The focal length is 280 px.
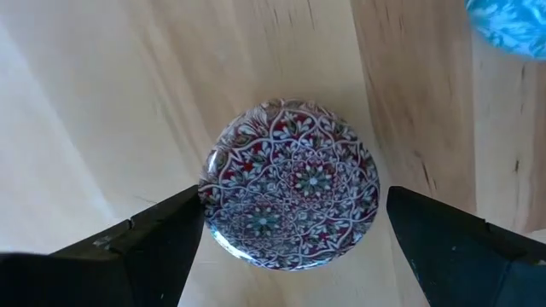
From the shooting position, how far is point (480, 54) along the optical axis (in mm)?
114

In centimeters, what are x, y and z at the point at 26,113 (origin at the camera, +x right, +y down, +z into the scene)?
(-11.4, -1.9, 12.5)

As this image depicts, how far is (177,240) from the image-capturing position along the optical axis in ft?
0.27

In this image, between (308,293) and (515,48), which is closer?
(515,48)

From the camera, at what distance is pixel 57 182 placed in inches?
5.43

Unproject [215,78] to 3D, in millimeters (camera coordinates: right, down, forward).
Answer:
(-26, -33, 119)

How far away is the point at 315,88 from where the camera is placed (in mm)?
120

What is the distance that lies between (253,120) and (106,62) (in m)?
0.08

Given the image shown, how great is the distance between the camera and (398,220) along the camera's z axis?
0.10 m

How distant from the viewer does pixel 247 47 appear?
11.4 cm

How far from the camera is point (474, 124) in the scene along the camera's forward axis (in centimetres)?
12.5

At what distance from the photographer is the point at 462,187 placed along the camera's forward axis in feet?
0.45

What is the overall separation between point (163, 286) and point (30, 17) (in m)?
0.12

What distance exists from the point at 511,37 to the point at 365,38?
0.05 metres

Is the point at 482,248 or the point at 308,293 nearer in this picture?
the point at 482,248

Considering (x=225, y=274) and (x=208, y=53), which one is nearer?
(x=208, y=53)

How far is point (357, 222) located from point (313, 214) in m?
0.02
